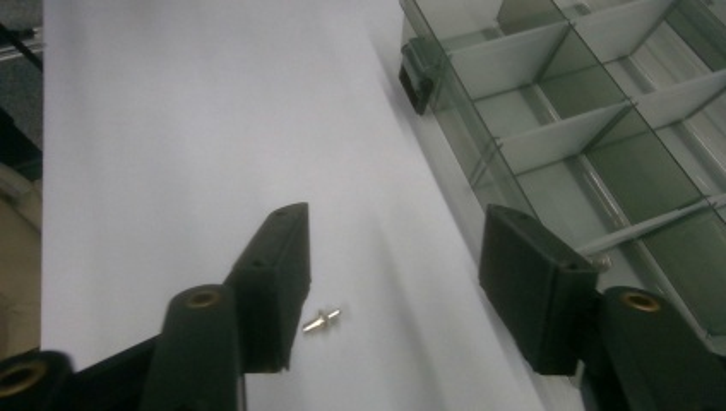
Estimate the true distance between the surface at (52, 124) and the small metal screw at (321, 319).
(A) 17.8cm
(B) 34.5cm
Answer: A
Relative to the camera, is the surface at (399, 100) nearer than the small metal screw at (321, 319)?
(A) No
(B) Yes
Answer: A
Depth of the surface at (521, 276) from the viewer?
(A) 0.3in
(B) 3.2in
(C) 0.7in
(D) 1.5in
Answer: B
